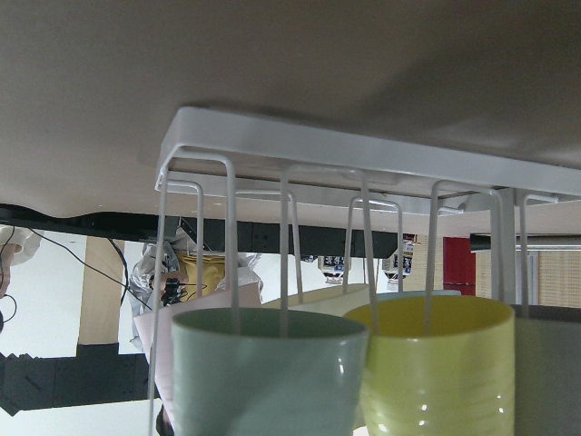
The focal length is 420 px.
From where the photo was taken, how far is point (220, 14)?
94 millimetres

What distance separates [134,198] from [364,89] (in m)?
0.333

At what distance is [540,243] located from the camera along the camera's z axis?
26.02 inches

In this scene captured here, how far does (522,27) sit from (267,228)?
57.2 cm

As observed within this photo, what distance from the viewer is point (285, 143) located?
164 millimetres

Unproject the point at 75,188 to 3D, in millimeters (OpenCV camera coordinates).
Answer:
(-186, -28, 365)

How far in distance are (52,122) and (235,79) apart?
98mm

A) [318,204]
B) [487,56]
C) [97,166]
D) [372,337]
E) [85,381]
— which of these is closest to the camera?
[487,56]

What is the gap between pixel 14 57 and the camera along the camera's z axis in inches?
4.66

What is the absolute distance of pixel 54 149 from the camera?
0.741 ft

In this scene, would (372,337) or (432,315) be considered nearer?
(372,337)

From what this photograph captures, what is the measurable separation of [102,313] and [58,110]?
1.066 metres

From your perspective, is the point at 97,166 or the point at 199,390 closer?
the point at 199,390

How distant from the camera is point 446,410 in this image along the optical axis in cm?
16.0

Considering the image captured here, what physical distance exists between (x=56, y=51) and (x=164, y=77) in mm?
29

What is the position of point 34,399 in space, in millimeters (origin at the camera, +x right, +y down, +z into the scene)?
(-627, 436, 1024)

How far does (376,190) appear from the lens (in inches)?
12.41

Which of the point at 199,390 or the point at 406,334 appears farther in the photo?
the point at 406,334

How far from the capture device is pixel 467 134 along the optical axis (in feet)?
0.562

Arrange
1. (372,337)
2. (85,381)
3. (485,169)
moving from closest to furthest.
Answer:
1. (372,337)
2. (485,169)
3. (85,381)

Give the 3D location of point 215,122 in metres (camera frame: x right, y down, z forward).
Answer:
(-0.027, -0.036, 0.154)

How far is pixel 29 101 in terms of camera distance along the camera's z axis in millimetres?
154

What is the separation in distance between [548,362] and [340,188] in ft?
0.574
